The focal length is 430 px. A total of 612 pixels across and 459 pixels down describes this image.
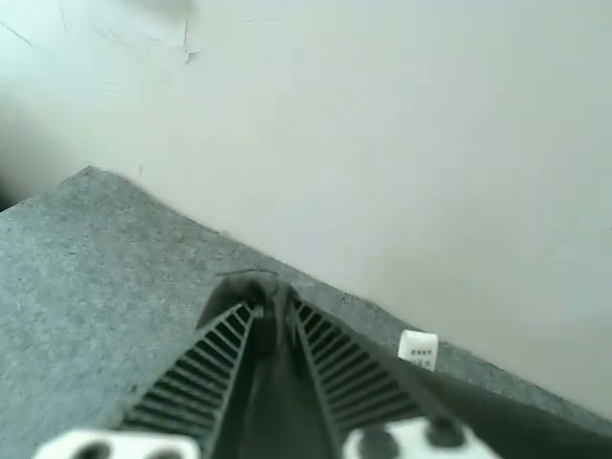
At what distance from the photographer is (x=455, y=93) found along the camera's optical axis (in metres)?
0.322

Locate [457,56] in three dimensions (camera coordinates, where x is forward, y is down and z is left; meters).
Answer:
(0.307, -0.119, -0.113)

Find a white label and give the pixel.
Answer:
(417, 346)

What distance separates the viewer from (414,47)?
0.315 meters

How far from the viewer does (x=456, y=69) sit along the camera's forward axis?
1.025 ft

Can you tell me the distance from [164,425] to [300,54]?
1.070ft

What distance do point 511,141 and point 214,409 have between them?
1.031 ft

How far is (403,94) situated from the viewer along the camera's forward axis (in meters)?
0.338

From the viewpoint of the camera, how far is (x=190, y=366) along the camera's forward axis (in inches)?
3.73

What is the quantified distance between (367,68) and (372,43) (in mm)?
19

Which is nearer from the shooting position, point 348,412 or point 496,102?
point 348,412

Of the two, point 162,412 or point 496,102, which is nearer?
point 162,412

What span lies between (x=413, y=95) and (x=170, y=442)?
0.315 metres

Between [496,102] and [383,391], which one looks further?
[496,102]

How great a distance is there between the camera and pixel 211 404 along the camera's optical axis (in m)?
0.086

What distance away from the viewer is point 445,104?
33.0cm

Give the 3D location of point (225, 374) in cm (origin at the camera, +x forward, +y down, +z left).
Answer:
(9.5, 3.2, 1.6)

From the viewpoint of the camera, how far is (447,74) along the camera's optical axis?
317 mm
